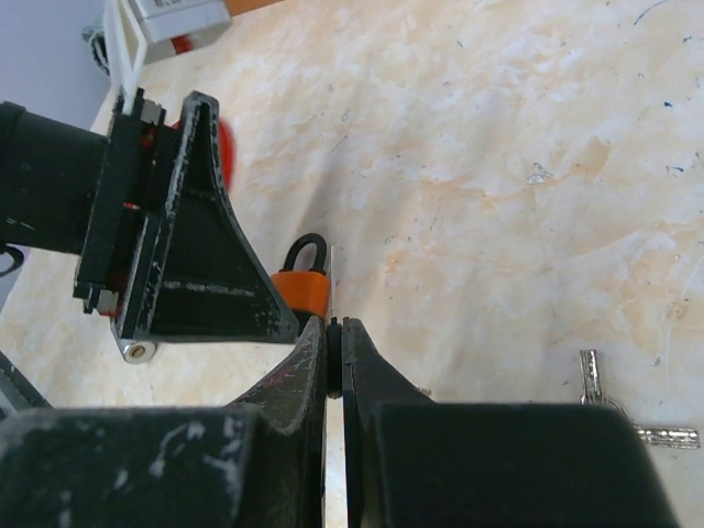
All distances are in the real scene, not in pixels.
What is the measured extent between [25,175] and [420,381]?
7.62 inches

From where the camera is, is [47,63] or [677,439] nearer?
[677,439]

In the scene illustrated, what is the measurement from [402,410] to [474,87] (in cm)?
26.6

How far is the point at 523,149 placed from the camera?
229 mm

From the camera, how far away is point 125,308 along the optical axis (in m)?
0.164

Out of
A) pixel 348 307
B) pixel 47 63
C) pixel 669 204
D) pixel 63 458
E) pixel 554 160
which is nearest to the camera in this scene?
pixel 63 458

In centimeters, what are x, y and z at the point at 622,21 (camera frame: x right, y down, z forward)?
(14.1, -12.8, 22.2)

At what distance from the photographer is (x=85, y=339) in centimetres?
42.7

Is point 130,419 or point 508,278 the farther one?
point 508,278

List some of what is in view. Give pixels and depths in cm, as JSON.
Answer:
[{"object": "padlock", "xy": [299, 288], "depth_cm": 25.7}]

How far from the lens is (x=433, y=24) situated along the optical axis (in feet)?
0.981

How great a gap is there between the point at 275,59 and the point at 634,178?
0.328m

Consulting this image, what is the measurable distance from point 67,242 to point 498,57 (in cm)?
25.2

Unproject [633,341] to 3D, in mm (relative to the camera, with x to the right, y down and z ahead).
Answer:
(114, 30, 173)

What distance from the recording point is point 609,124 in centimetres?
20.7

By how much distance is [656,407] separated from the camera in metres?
0.162

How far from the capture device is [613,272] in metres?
0.185

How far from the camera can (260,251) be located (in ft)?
1.052
